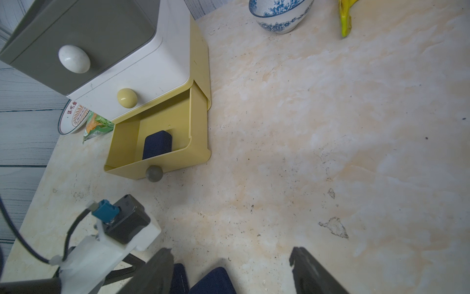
aligned with the pulled-out yellow plastic drawer @ (182,159) within 4 centimeters? Answer: no
Looking down the gripper's axis, how far ahead of the tips is the pulled-out yellow plastic drawer @ (182,159)? Answer: 18.0 centimeters
